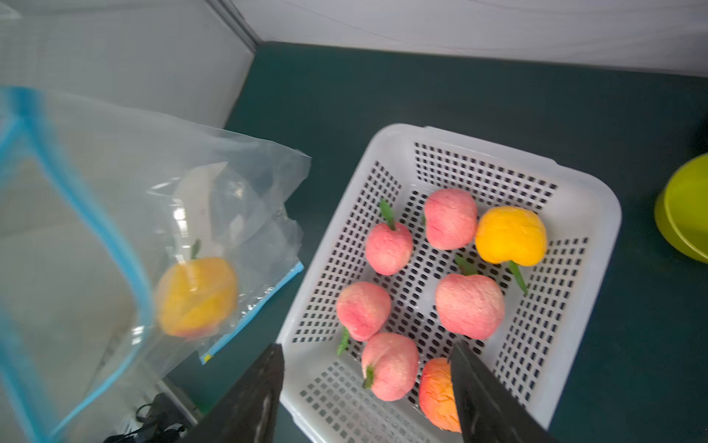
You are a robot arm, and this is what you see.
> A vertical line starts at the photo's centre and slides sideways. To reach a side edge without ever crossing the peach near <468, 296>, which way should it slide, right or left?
left
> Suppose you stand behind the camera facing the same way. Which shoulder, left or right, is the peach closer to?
right
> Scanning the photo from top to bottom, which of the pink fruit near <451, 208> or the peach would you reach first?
the pink fruit
